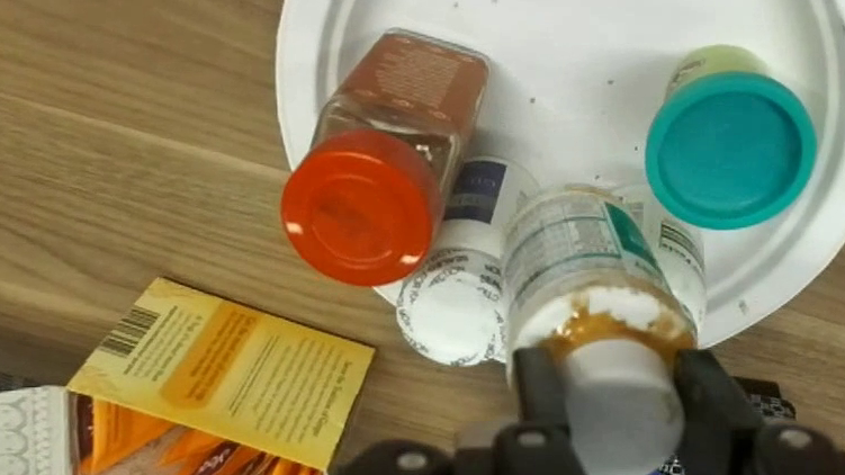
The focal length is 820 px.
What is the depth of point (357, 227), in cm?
23.2
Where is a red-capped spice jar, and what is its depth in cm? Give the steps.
Pixel: (370, 182)
Opposite edges: (315, 132), (453, 183)
Size in pixels = √((453 − 315)² + (183 − 132)²) = 147 px
True size ≈ 4.3 cm
Distance from the camera = focal length × true size ÷ size in pixels = 820 × 4.3 ÷ 147 = 24.0 cm
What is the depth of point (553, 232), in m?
0.206
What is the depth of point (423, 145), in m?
0.241
